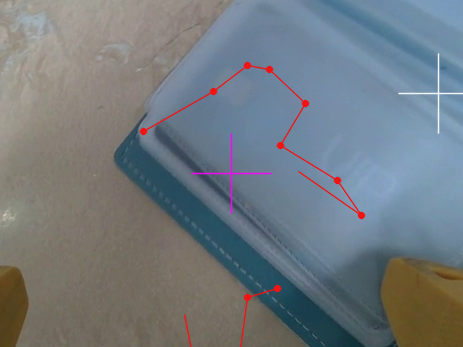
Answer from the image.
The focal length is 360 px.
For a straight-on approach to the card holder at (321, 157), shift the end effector 37 mm right and 20 mm up.
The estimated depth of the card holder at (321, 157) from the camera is 111 mm.
